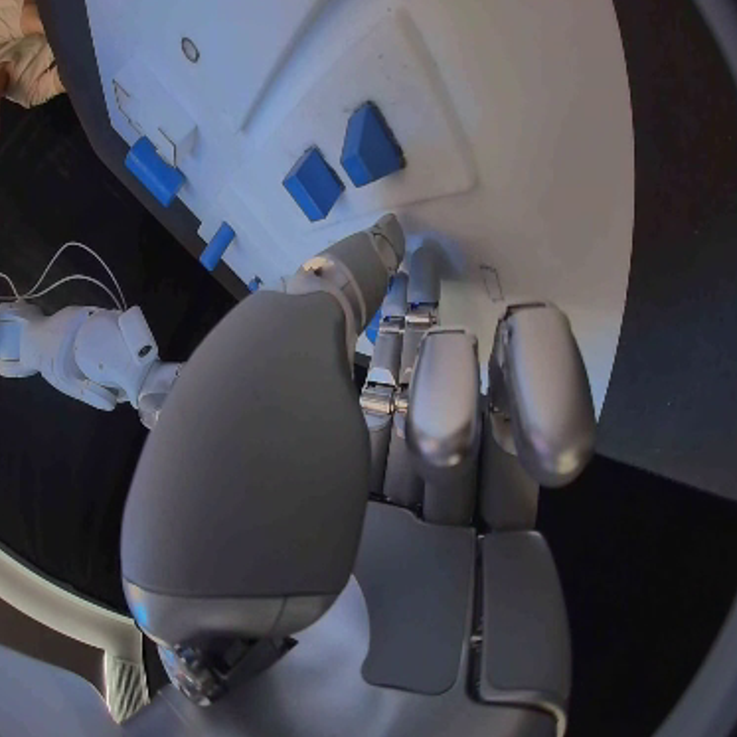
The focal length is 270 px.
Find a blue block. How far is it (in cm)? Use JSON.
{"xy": [372, 153], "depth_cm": 7.5}
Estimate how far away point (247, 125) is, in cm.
11.4
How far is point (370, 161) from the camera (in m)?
0.075
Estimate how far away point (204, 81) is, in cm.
10.0
